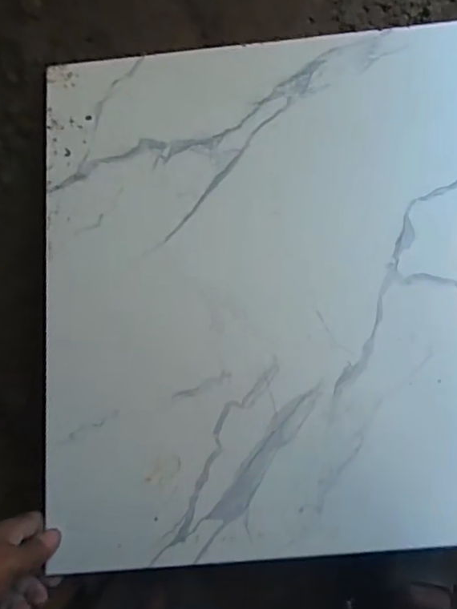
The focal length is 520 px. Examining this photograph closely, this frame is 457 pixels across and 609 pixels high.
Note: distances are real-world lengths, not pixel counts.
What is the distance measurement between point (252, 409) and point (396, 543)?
0.17 m

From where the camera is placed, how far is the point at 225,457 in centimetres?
47.0

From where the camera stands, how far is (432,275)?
45.8cm

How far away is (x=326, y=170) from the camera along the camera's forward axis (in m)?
0.49

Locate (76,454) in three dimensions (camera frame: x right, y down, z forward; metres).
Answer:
(-0.130, 0.138, 0.499)

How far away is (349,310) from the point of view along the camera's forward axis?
1.534 ft

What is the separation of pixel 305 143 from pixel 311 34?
12.9 centimetres

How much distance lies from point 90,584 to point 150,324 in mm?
307

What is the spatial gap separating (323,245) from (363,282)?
5.2 centimetres

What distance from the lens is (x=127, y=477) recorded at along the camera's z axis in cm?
48.4

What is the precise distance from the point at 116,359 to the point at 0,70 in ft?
1.15

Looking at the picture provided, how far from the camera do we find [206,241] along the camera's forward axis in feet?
1.67

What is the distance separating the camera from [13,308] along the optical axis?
615 mm

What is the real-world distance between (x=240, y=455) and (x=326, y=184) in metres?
0.27

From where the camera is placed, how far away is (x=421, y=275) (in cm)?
46.0

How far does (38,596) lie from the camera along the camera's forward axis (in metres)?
0.47

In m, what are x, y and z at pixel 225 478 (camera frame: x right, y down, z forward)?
(0.004, 0.157, 0.466)

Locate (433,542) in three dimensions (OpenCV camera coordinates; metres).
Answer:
(0.181, 0.207, 0.420)
